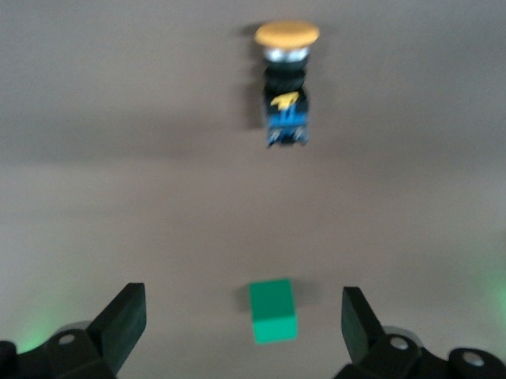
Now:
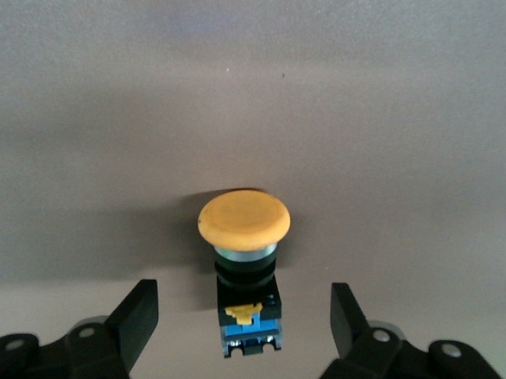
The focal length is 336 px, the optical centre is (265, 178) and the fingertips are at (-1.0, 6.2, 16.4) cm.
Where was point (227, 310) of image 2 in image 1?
[272, 101]
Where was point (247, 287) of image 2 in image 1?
[286, 86]
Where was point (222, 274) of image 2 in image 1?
[268, 75]
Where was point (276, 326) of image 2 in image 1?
[304, 120]
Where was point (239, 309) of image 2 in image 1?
[280, 96]
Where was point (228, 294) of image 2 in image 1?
[272, 95]
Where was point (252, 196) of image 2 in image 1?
[293, 21]
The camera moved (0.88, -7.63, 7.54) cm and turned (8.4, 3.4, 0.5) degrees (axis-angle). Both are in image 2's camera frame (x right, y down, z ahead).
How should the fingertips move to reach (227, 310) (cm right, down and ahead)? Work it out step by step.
In image 1: (272, 101)
Lens distortion: small
Without the rotation = (272, 101) rotated by (-8.4, -3.4, -0.5) degrees = (252, 152)
Shift in y = 152 - 310 = -158 px
Pixels from centre = 152 - 178 = -26 px
Depth = (focal length * move down - pixels from centre * move ahead) / shift = (336 * (-7.63) - (-26) * 7.54) / (-158) = (-2563.68 - (-196.04)) / (-158) = -2367.64 / (-158) = 15.0 cm
Right of the camera = (x - centre x) * depth / focal length = (227 - 265) * 15.0 / 336 = -1.7 cm
Down from the camera = (y - centre y) * depth / focal length = (310 - 178) * 15.0 / 336 = 5.9 cm
Offset = (right, down, depth) - fingertips = (-1.7, 5.9, 15.0) - (-1.0, 6.2, 16.4) = (-0.7, -0.3, -1.4) cm
Between the fingers? yes
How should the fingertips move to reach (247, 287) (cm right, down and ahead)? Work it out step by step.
In image 1: (286, 86)
Lens distortion: small
Without the rotation = (286, 86) rotated by (-8.4, -3.4, -0.5) degrees = (265, 137)
Shift in y = 137 - 287 = -150 px
Pixels from centre = 137 - 178 = -41 px
Depth = (focal length * move down - pixels from centre * move ahead) / shift = (336 * (-7.63) - (-41) * 7.54) / (-150) = (-2563.68 - (-309.14)) / (-150) = -2254.54 / (-150) = 15.0 cm
Right of the camera = (x - centre x) * depth / focal length = (247 - 265) * 15.0 / 336 = -0.8 cm
Down from the camera = (y - centre y) * depth / focal length = (287 - 178) * 15.0 / 336 = 4.9 cm
Offset = (right, down, depth) - fingertips = (-0.8, 4.9, 15.0) - (-1.0, 6.2, 16.4) = (0.2, -1.3, -1.4) cm
Between the fingers? maybe
